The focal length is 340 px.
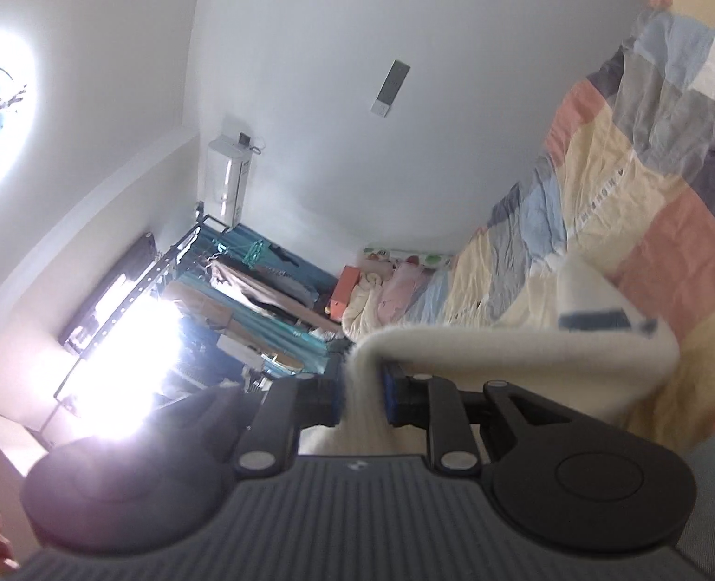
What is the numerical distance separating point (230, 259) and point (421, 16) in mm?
1839

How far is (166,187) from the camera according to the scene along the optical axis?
2143 millimetres

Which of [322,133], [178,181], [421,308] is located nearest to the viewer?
[421,308]

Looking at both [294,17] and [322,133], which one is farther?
[322,133]

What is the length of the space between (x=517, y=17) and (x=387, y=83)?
31.01 inches

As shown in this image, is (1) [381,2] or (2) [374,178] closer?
(1) [381,2]

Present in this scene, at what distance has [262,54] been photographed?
1621mm

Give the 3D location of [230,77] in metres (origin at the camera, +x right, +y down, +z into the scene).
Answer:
(-0.823, -1.353, 1.786)

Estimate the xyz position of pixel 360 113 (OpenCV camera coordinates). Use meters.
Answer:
(0.016, -1.000, 1.767)

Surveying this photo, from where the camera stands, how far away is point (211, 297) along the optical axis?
6.620 feet

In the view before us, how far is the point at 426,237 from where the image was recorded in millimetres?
2270

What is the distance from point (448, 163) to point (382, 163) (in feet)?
1.325

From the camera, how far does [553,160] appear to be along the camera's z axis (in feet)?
2.257

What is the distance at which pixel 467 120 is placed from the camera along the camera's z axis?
1.578 m

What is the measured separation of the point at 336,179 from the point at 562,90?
1.489 metres

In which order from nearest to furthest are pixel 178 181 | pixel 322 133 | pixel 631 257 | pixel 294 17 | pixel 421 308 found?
pixel 631 257
pixel 421 308
pixel 294 17
pixel 322 133
pixel 178 181

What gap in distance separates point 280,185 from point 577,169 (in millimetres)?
2124

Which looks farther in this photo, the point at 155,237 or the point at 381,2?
the point at 155,237

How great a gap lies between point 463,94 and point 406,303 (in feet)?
4.154

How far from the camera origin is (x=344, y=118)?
182.1 cm

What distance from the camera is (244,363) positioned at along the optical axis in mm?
1744

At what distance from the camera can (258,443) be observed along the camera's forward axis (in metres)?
0.063

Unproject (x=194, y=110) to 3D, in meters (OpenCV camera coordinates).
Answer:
(-1.188, -1.293, 2.042)
